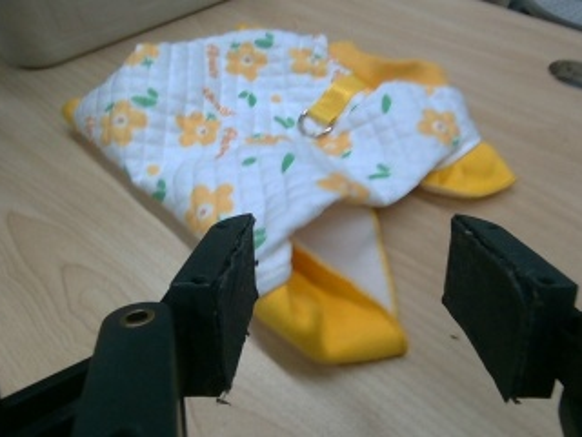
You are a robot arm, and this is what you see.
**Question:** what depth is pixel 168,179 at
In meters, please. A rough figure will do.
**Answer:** 0.22

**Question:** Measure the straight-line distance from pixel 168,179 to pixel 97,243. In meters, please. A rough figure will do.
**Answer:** 0.05

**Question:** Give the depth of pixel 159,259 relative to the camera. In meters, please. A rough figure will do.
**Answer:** 0.21

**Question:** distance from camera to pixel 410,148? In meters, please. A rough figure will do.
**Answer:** 0.23

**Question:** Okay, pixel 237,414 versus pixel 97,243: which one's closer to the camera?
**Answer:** pixel 237,414

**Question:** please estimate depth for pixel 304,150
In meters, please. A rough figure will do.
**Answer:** 0.21

